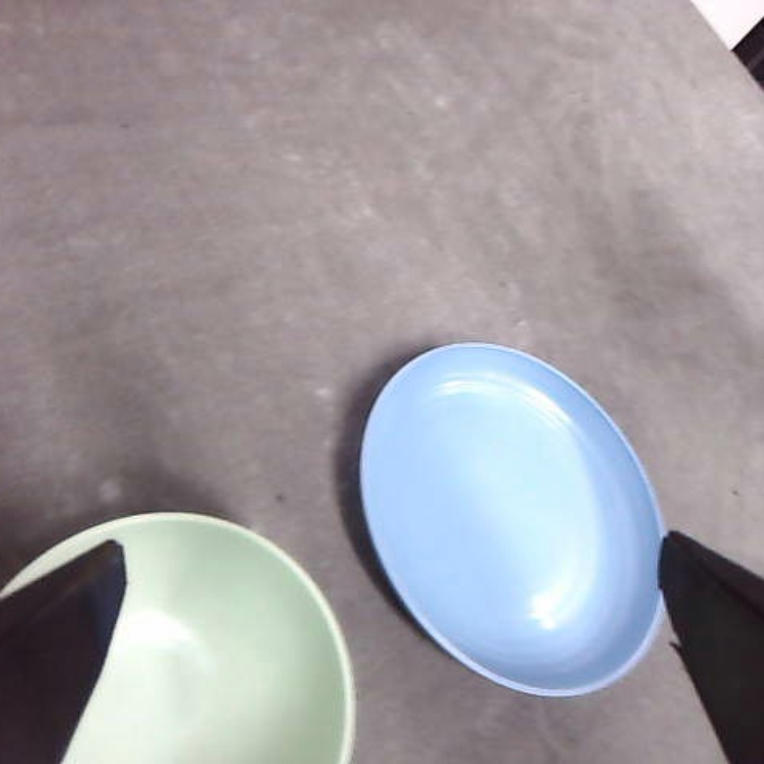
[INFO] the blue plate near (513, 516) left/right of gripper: right
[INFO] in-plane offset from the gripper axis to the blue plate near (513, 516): right by 2.6 inches / down by 5.8 inches
